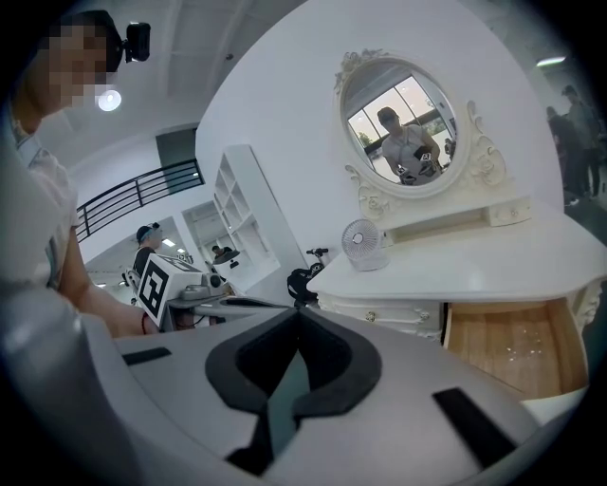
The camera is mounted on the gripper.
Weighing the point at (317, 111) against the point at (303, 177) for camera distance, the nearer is the point at (317, 111).
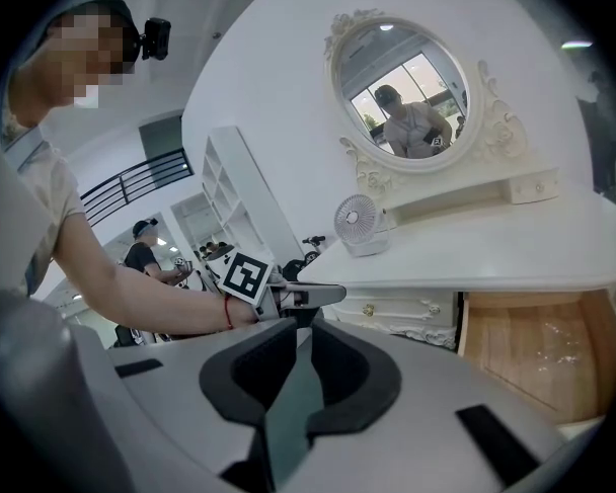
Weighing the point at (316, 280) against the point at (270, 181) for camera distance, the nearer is the point at (316, 280).
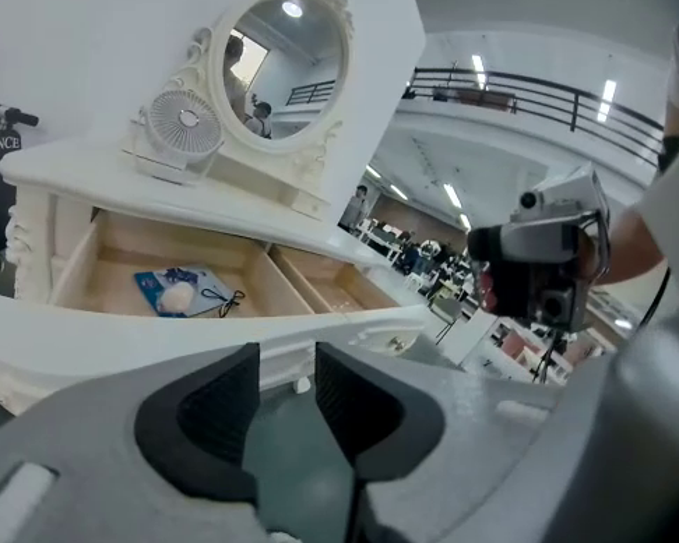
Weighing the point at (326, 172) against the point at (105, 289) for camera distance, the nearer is the point at (105, 289).
